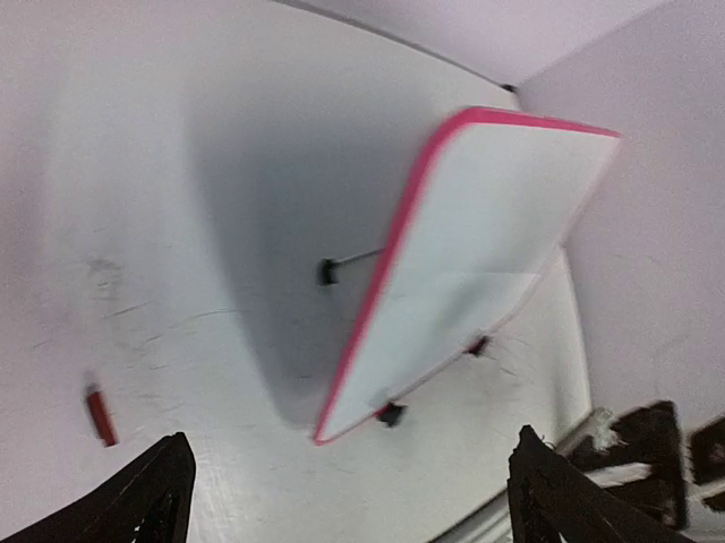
Which one's further back, point <203, 379> or point <414, 156>?
=> Point <414, 156>.
Estimate how far point <52, 397> lies from point <273, 401> in the physical scene.
=> Roughly 19.2 cm.
Along the viewing direction, how far away is point <273, 401>?
=> Roughly 32.8 cm.
Estimate how far from the lens point <52, 397> is.
=> Roughly 21.9 cm.
I need to know: is point <272, 368> nearer the camera than point <625, 215> is? Write 1 for yes and 0 for no.
=> 1
60 cm: is point <214, 118> farther than that from the camera? Write 1 for yes and 0 for no.
=> 0
What is the direct line distance between point <214, 118> and point <625, 215>?
=> Roughly 70.6 cm.
What distance separates point <272, 368> from point <203, 379>?
=> Roughly 6.6 cm.
